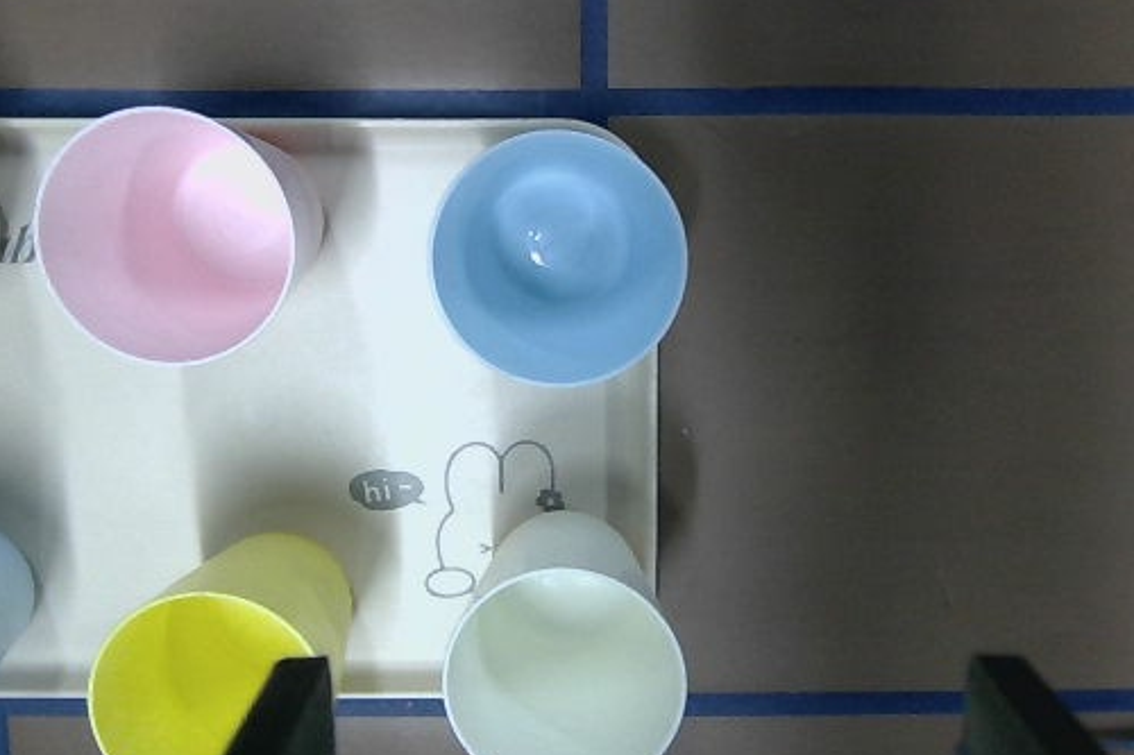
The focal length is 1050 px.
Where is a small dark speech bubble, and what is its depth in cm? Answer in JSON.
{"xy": [382, 490], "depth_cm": 40.6}
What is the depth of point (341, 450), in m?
0.403
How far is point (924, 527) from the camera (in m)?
0.412
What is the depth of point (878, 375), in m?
0.402
